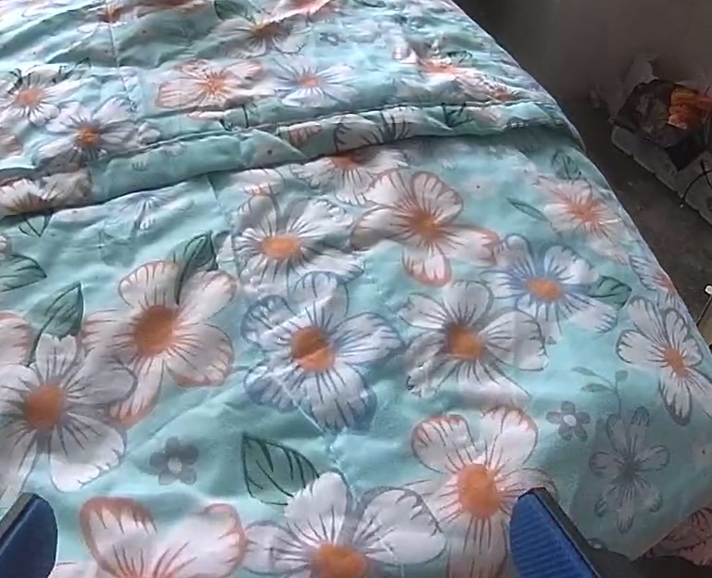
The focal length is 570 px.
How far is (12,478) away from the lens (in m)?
0.169

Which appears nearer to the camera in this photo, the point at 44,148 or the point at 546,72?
the point at 44,148

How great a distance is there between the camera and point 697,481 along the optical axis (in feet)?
0.736

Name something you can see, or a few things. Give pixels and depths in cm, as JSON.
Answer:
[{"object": "floral bed", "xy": [190, 272], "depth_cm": 24.0}]

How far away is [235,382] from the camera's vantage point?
0.211 m

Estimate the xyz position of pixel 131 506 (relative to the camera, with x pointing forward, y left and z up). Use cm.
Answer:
(17.2, 7.5, -7.3)

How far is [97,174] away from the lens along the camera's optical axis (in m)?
0.267

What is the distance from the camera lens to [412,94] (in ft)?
1.106

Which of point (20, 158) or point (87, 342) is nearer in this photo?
point (87, 342)

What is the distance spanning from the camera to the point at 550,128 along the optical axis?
1.209 feet

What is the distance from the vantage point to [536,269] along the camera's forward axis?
0.925 feet

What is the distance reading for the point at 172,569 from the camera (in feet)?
0.519

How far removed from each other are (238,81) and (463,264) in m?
0.176

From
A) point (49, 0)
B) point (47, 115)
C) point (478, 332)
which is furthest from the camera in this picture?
point (49, 0)

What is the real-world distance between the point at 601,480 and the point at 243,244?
0.617ft

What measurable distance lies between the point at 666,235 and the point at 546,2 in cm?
63.0

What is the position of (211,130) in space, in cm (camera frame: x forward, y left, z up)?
(29.5, 7.6, 8.8)

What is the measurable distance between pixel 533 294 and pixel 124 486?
7.93 inches
